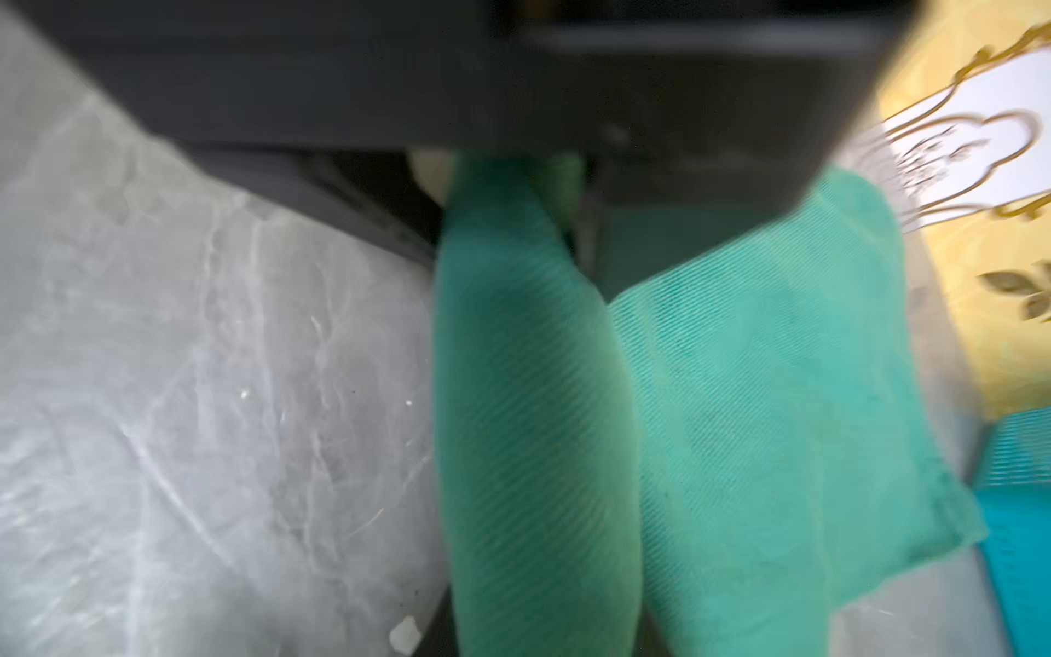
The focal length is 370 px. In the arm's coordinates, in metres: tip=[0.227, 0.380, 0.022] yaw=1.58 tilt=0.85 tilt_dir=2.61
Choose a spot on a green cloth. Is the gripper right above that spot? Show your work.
Green cloth: pixel (717, 404)
Spot straight below the gripper: (505, 525)
Error right in the picture ≈ 0.078 m
Error up in the picture ≈ 0.035 m
Picture right, in the arm's axes = (cos(yaw), sin(yaw)) = (cos(1.58), sin(1.58)) = (-0.009, 1.000)
Picture up, in the arm's axes = (-sin(yaw), cos(yaw)) = (-1.000, -0.009)
Move = error right * picture right + error up * picture up = 0.078 * (-0.009, 1.000) + 0.035 * (-1.000, -0.009) = (-0.036, 0.078) m
New position = tip + move = (0.227, 0.380) + (-0.036, 0.078) = (0.191, 0.458) m
Length of the move = sqrt((-0.036)^2 + 0.078^2) = 0.086 m
Lined up (within 0.02 m)? 0.086 >= 0.02, so no
